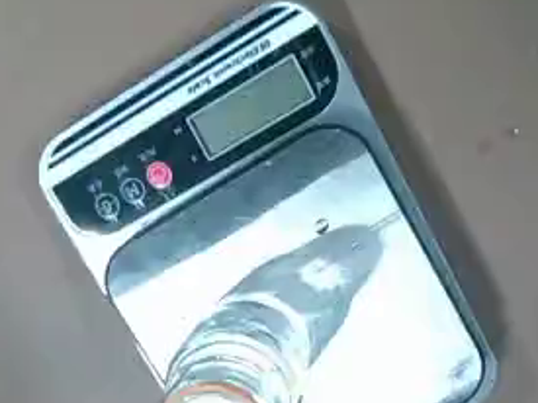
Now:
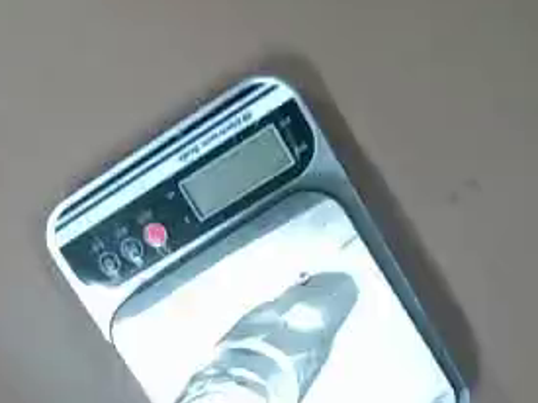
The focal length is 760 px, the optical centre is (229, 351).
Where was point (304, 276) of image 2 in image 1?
[321, 224]
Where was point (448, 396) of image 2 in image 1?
[474, 361]
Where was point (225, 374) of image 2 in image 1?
[233, 324]
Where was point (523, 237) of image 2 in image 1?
out of view
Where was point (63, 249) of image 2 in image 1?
[57, 189]
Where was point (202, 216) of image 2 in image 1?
[211, 155]
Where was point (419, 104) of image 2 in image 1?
[455, 39]
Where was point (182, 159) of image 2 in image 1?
[192, 91]
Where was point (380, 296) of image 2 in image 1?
[404, 249]
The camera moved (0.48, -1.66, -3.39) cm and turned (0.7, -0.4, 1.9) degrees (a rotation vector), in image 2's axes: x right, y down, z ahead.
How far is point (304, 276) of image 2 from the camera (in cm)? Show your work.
In image 1: (321, 224)
Lens distortion: small
With the camera's turn undone = (321, 224) rotated by (-0.7, 0.4, -1.9) degrees = (322, 230)
Shift in y = 230 - 276 = -46 px
Pixels from centre = 230 - 351 = -121 px
Depth = (focal length * move down - pixels from centre * move ahead) / shift = (760 * (-1.66) - (-121) * (-3.39)) / (-46) = (-1261.6 - 410.19) / (-46) = -1671.79 / (-46) = 36.3 cm
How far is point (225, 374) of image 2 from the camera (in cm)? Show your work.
In image 1: (233, 324)
Lens distortion: small
With the camera's turn undone = (233, 324) rotated by (-0.7, 0.4, -1.9) degrees = (238, 333)
Shift in y = 333 - 374 = -41 px
Pixels from centre = 333 - 351 = -18 px
Depth = (focal length * move down - pixels from centre * move ahead) / shift = (760 * (-1.66) - (-18) * (-3.39)) / (-41) = (-1261.6 - 61.02) / (-41) = -1322.62 / (-41) = 32.3 cm
